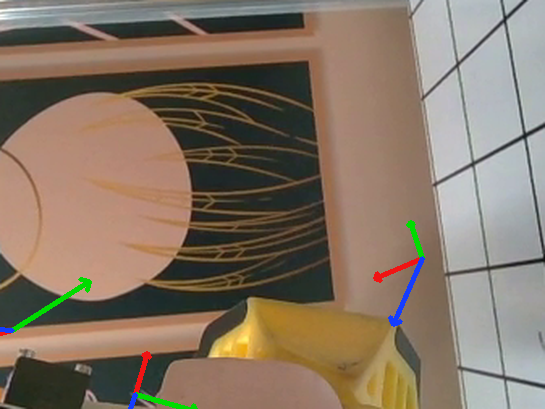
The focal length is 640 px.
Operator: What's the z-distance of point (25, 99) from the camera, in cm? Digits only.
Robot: 78.3
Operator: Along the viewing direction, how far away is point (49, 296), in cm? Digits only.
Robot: 74.5
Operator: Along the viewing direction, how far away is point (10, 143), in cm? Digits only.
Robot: 77.2
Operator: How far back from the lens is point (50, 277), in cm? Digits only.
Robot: 74.9
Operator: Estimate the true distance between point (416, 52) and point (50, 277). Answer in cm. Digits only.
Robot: 50.5
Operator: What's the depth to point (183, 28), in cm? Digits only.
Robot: 82.2
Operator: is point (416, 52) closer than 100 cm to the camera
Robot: Yes.
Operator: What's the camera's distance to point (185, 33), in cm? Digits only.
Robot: 82.1
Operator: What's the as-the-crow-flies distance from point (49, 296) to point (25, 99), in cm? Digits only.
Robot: 24.9
